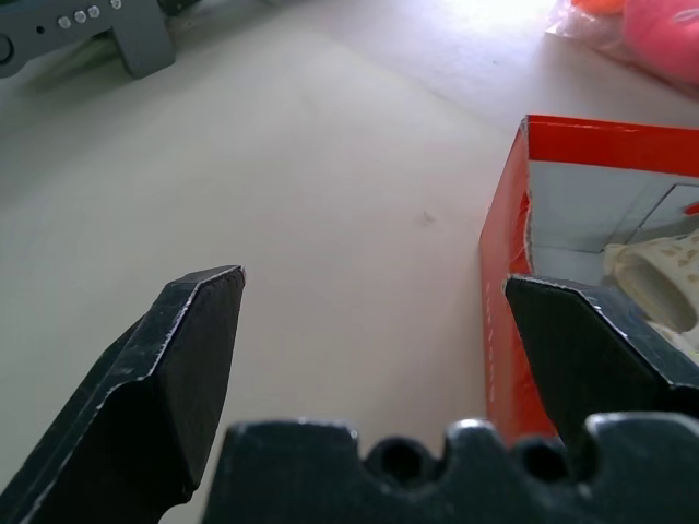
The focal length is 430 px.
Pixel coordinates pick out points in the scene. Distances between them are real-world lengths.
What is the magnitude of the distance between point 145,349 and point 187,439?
0.050 ft

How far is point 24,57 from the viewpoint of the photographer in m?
0.282

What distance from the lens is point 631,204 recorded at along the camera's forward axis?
0.687ft

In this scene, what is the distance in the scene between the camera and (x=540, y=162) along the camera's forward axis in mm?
196

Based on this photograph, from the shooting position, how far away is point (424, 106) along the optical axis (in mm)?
337

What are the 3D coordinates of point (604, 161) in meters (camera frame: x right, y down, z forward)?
(0.117, -0.046, 0.192)

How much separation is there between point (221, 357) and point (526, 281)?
66 mm

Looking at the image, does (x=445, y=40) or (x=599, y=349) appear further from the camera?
(x=445, y=40)

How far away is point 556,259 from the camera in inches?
9.34

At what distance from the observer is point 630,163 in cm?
19.0

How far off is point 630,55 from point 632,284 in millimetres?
256

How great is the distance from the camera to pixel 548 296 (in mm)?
83

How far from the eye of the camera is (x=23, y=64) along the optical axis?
283mm

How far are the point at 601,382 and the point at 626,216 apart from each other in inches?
7.26

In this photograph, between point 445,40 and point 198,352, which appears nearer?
point 198,352

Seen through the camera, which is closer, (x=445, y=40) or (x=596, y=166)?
(x=596, y=166)

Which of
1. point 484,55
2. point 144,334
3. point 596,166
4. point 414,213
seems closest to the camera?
point 144,334

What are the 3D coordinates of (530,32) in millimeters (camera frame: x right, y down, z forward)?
(176, -218, 403)

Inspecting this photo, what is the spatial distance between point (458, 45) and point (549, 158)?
0.245 meters

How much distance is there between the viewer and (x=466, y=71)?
36.5 cm

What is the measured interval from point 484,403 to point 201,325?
16.3 centimetres

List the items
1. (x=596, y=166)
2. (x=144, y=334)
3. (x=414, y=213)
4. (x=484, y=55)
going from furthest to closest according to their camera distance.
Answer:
(x=484, y=55) → (x=414, y=213) → (x=596, y=166) → (x=144, y=334)

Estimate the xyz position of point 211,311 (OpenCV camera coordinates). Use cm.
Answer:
(-2.5, 0.9, 8.0)
